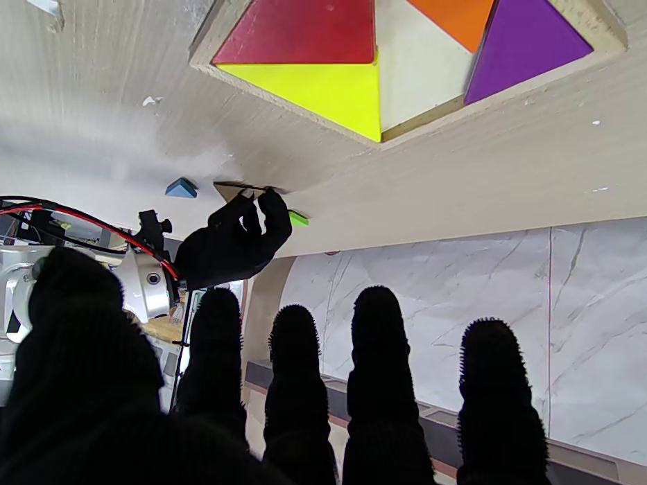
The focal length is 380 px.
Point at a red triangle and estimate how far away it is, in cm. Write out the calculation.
Location: (290, 32)
Endpoints: (231, 32), (373, 31)
Size in the image = sqrt((373 - 231)**2 + (32 - 31)**2) = 142 px
Real size ~ 7.2 cm
Distance = focal length * real size / size in the image = 380 * 7.2 / 142 = 19.3 cm
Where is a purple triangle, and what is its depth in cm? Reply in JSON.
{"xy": [534, 42], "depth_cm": 17.3}
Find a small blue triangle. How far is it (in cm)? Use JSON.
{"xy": [179, 189], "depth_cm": 50.3}
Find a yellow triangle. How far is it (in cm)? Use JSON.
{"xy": [333, 89], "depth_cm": 22.9}
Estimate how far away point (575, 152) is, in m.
0.29
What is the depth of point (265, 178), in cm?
43.7
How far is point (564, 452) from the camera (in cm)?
46.8
